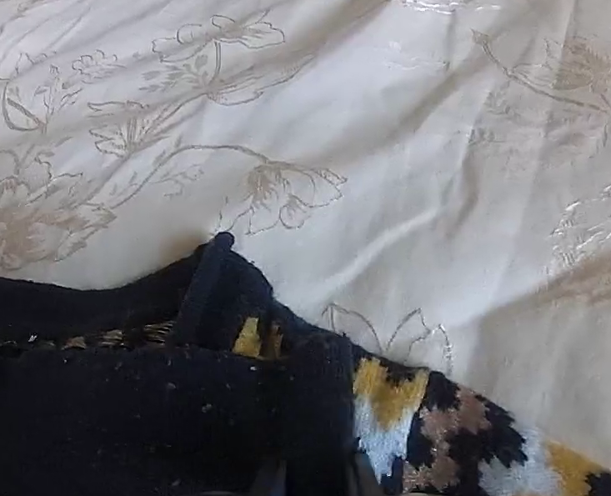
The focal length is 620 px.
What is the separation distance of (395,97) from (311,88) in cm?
3.5

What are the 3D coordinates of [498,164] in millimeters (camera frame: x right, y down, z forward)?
(68, -31, 212)

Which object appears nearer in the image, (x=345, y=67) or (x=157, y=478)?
(x=157, y=478)

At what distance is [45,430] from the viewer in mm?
168

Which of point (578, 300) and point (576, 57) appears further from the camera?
point (576, 57)

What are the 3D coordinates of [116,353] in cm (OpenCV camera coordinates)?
(-5.7, 3.0, 17.7)

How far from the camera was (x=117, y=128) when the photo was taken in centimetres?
26.4

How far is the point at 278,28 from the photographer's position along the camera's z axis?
0.961ft

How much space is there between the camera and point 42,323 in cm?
20.5

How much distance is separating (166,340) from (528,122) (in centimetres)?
15.4

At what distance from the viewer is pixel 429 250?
193 millimetres

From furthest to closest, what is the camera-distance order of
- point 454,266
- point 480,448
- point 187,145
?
point 187,145, point 454,266, point 480,448

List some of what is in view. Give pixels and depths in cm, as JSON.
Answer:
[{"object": "sweater", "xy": [57, 413], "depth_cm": 17.0}, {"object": "embroidered bedspread", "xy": [475, 72], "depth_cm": 24.8}]

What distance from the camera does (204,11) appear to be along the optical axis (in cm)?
32.6

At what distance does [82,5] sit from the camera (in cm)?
37.4

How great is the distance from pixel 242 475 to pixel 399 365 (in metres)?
0.053

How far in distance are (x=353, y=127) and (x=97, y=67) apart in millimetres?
155

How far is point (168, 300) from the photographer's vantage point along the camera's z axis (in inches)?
7.79
